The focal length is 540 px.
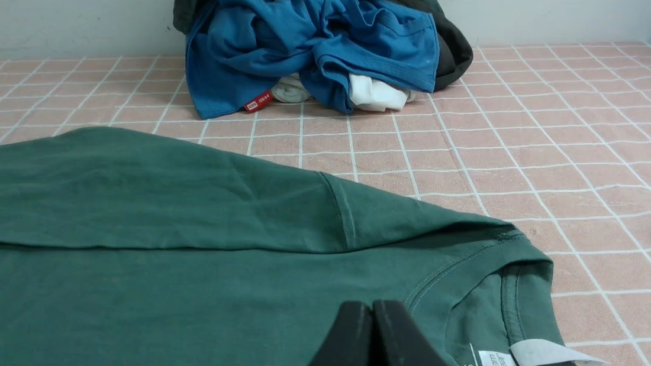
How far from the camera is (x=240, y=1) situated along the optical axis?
54.1cm

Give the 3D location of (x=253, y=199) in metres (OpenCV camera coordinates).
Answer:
(-0.055, 0.013, 0.418)

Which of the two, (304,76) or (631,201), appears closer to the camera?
(631,201)

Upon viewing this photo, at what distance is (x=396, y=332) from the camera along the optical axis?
0.10m

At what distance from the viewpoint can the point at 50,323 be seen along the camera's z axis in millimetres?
328

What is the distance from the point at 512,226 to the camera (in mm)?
370

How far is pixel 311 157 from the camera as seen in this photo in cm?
49.1

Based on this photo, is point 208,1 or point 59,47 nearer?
point 208,1

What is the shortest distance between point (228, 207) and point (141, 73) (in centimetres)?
35.1

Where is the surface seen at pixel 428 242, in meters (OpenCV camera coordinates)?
(0.073, 0.042, 0.373)

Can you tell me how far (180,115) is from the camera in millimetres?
580

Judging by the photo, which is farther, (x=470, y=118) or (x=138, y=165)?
(x=470, y=118)

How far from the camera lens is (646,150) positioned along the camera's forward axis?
0.48 m

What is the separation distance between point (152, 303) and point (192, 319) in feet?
0.10

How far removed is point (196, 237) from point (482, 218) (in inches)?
8.04

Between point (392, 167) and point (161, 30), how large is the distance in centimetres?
42.8

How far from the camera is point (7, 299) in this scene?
345 mm

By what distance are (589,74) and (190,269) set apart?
53.9 cm

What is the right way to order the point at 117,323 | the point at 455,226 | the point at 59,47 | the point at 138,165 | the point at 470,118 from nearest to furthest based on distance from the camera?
the point at 117,323 < the point at 455,226 < the point at 138,165 < the point at 470,118 < the point at 59,47

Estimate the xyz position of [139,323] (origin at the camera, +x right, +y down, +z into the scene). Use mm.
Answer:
(-110, 84, 325)

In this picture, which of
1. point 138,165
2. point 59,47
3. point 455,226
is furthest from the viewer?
point 59,47

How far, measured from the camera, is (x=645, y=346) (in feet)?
0.96

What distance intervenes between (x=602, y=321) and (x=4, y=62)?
758 millimetres
